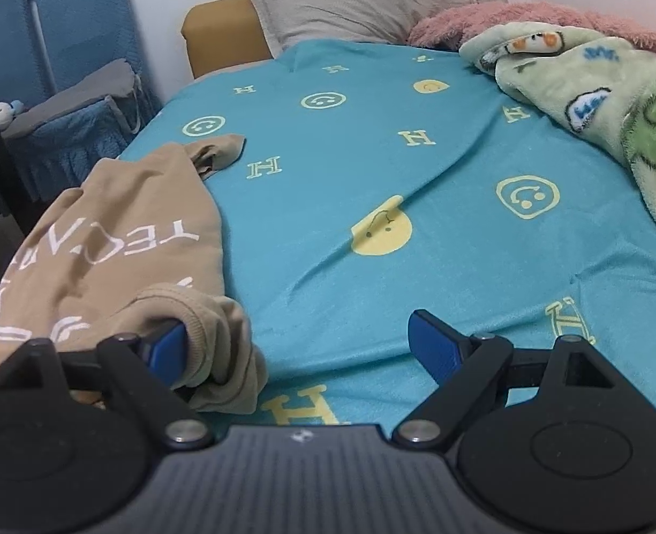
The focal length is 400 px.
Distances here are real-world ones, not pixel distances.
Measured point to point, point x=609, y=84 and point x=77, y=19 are 57 inches apart.
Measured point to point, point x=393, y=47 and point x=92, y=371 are 36 inches apart.
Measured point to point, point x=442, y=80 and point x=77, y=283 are 26 inches apart.
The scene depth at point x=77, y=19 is 37 inches.
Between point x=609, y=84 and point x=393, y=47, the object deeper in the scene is point x=393, y=47.
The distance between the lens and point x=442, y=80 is 26 inches.
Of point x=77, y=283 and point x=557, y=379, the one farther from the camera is point x=77, y=283.
